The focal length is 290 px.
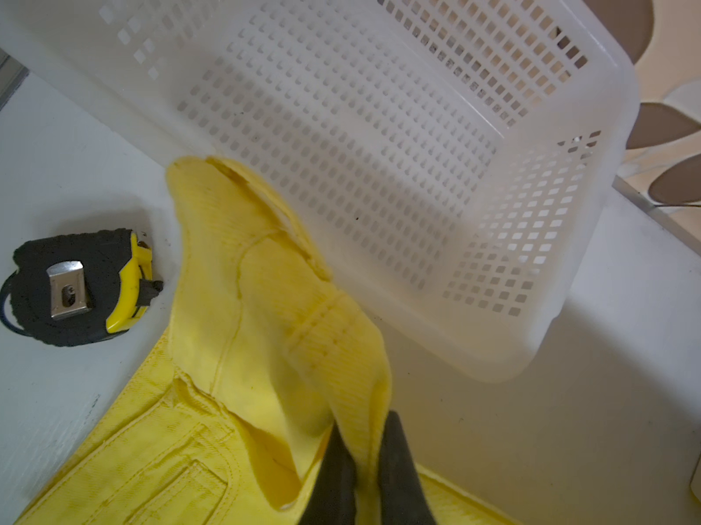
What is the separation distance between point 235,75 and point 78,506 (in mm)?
324

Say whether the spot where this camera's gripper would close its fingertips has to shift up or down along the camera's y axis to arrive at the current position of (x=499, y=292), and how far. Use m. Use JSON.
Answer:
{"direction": "up", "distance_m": 0.030}

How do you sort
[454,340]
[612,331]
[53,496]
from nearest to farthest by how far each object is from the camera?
[454,340], [53,496], [612,331]

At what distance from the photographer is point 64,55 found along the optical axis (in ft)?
0.467

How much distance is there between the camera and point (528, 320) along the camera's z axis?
188 mm

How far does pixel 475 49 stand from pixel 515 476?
394 millimetres

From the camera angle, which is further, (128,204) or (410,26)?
(410,26)

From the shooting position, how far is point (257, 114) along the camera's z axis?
26.1 centimetres

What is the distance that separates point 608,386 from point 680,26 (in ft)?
1.092

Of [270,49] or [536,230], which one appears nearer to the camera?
[536,230]

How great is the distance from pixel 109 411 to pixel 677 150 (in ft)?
1.915

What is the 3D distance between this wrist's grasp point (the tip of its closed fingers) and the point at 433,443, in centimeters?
22.5

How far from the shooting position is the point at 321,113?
0.890 ft

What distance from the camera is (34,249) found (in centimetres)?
19.6

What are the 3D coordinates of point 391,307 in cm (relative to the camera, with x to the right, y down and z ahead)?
(2.4, 2.4, 16.6)

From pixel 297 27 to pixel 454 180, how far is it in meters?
0.197

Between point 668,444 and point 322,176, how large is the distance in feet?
1.668

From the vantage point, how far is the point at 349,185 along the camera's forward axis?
10.79 inches

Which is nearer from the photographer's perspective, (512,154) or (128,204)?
(128,204)

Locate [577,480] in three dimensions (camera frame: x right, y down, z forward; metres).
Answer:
(0.249, 0.223, 0.307)

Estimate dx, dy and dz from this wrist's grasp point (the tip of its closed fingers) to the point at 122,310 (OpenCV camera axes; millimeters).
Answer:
(-155, -21, 110)

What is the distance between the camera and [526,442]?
0.297m

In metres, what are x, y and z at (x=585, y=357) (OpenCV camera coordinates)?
(0.270, 0.102, 0.320)

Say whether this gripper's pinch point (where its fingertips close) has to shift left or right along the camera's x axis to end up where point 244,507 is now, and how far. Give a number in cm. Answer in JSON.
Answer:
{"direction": "left", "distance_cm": 8.4}

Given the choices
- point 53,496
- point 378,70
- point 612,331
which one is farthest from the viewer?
point 612,331

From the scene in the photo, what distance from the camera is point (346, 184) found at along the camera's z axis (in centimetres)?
27.4

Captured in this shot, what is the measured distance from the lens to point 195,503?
8.80 inches
